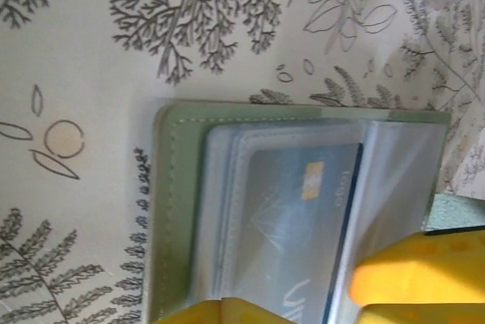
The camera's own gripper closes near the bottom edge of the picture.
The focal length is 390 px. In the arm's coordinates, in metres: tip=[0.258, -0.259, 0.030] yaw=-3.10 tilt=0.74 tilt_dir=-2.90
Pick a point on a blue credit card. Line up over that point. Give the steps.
Blue credit card: pixel (299, 188)
Going straight down, the gripper lands at: (185, 292)
Error right in the image: about 0.031 m
Error up in the image: about 0.025 m
Image right, in the arm's axes = (cos(yaw), sin(yaw)) = (cos(-3.10), sin(-3.10)) = (-0.999, -0.042)
Image up, in the arm's axes = (-sin(yaw), cos(yaw)) = (0.042, -0.999)
Move = error right * image right + error up * image up = 0.031 * (-0.999, -0.042) + 0.025 * (0.042, -0.999) = (-0.030, -0.026) m
New position = tip + move = (0.258, -0.259) + (-0.030, -0.026) = (0.228, -0.285) m
Distance to move = sqrt((-0.030)^2 + (-0.026)^2) = 0.040 m
Lined up to begin with (within 0.02 m)? 0.040 >= 0.02, so no
